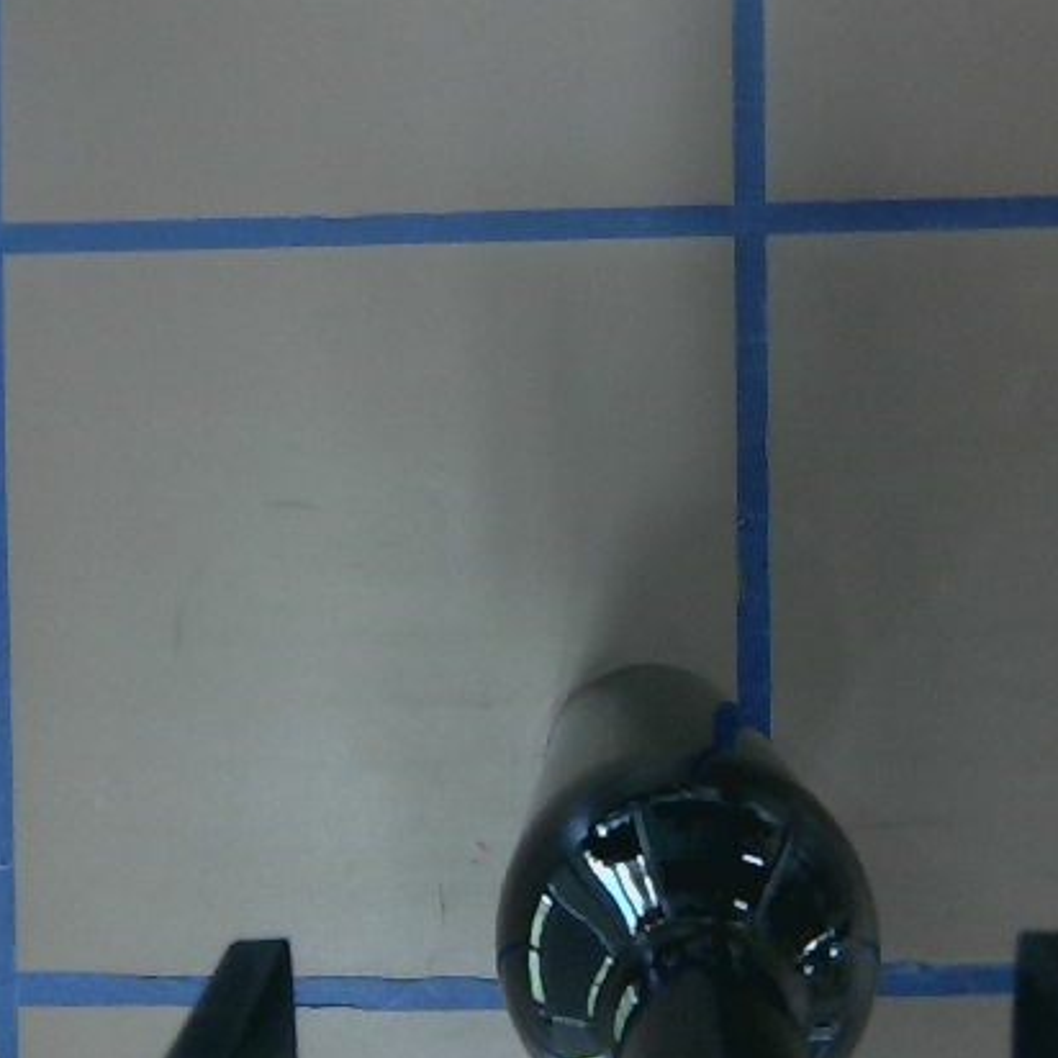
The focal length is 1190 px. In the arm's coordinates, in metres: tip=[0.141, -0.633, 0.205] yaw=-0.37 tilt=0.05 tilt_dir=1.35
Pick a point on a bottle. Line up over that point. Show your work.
Bottle: at (686, 925)
Going straight down, the gripper lands at: (623, 828)
Error right in the image ≈ 0.010 m
Error up in the image ≈ -0.012 m
Image right, in the arm's axes = (cos(yaw), sin(yaw)) = (cos(-0.37), sin(-0.37)) = (0.932, -0.362)
Image up, in the arm's axes = (-sin(yaw), cos(yaw)) = (0.362, 0.932)
Move = error right × image right + error up × image up = 0.010 × (0.932, -0.362) + (-0.012) × (0.362, 0.932) = (0.005, -0.015) m
New position = tip + move = (0.141, -0.633) + (0.005, -0.015) = (0.146, -0.648) m
Length of the move = √(0.005² + (-0.015)²) = 0.016 m
Lined up before the move (within 0.02 m)? 0.016 < 0.02, so yes
